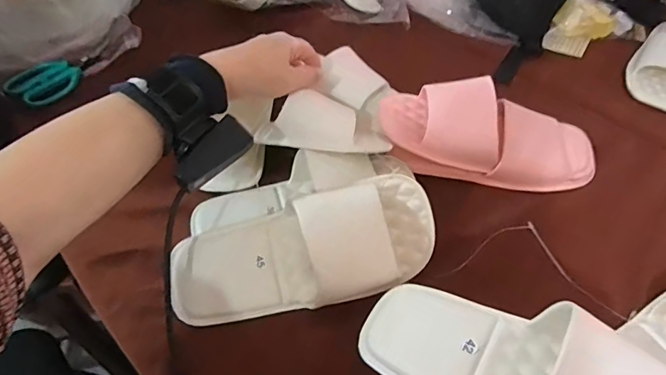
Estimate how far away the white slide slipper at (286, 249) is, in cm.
38.9
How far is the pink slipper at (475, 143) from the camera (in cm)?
49.9
